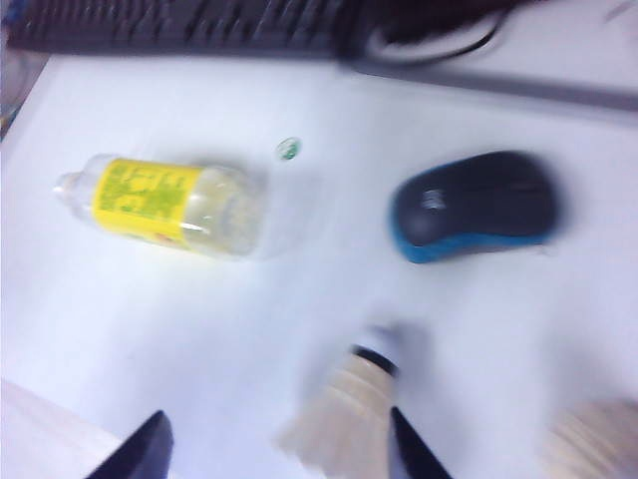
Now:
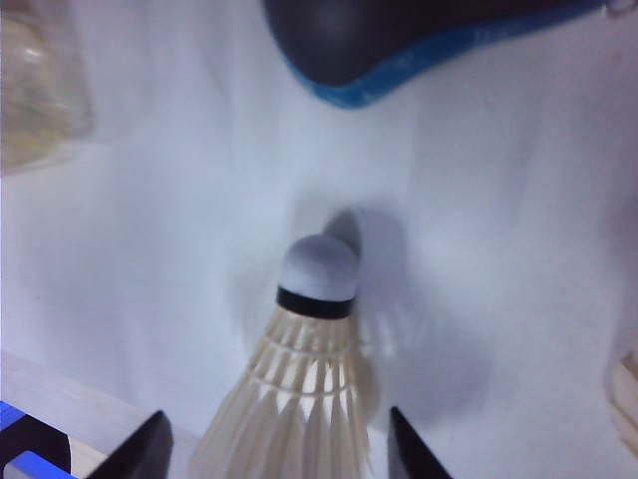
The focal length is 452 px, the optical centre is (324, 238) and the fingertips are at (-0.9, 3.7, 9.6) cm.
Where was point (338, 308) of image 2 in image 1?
[390, 366]
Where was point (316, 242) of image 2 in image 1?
[384, 326]
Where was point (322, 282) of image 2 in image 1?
[385, 346]
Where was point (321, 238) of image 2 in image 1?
[385, 328]
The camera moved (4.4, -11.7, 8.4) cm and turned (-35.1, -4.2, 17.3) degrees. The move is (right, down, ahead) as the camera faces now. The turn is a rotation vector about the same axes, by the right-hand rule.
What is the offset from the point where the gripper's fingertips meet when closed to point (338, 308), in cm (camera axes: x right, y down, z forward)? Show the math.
Same point in image 1: (390, 366)
Lens distortion: small
With the camera's turn undone = (390, 366) rotated by (35.1, 4.2, -17.3) degrees = (420, 51)
Shift in y = 51 - 308 = -257 px
Pixels from centre = 51 - 238 = -187 px
Depth = (focal length * move down - pixels from centre * move ahead) / shift = (452 * (-11.7) - (-187) * 8.4) / (-257) = (-5288.4 - (-1570.8)) / (-257) = -3717.6 / (-257) = 14.5 cm
Right of the camera = (x - centre x) * depth / focal length = (338 - 324) * 14.5 / 452 = 0.4 cm
Down from the camera = (y - centre y) * depth / focal length = (308 - 238) * 14.5 / 452 = 2.2 cm
Offset = (right, down, depth) - fingertips = (0.4, 2.2, 14.5) - (-0.9, 3.7, 9.6) = (1.3, -1.5, 4.9) cm
Between the fingers? no
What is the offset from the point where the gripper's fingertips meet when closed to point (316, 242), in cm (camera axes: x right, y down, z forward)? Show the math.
Same point in image 1: (384, 326)
Lens distortion: small
With the camera's turn undone = (384, 326) rotated by (35.1, 4.2, -17.3) degrees = (406, 8)
Shift in y = 8 - 242 = -234 px
Pixels from centre = 8 - 238 = -230 px
Depth = (focal length * move down - pixels from centre * move ahead) / shift = (452 * (-11.7) - (-230) * 8.4) / (-234) = (-5288.4 - (-1932)) / (-234) = -3356.4 / (-234) = 14.3 cm
Right of the camera = (x - centre x) * depth / focal length = (316 - 324) * 14.3 / 452 = -0.3 cm
Down from the camera = (y - centre y) * depth / focal length = (242 - 238) * 14.3 / 452 = 0.1 cm
Offset = (right, down, depth) - fingertips = (-0.3, 0.1, 14.3) - (-0.9, 3.7, 9.6) = (0.6, -3.6, 4.7) cm
Between the fingers? no
